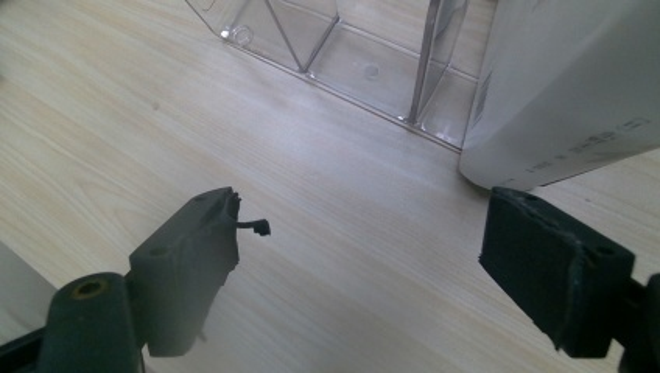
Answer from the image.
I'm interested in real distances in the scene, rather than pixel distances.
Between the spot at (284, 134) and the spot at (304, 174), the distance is 32 mm.
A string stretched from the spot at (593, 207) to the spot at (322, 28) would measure 199 mm.
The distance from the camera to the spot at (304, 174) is 221 mm.
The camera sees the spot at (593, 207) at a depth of 184 mm.
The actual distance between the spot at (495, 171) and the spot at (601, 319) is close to 101 mm.
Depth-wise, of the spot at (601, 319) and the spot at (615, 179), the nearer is the spot at (601, 319).
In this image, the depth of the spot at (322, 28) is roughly 235 mm.
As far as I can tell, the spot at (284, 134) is 228 mm from the camera.
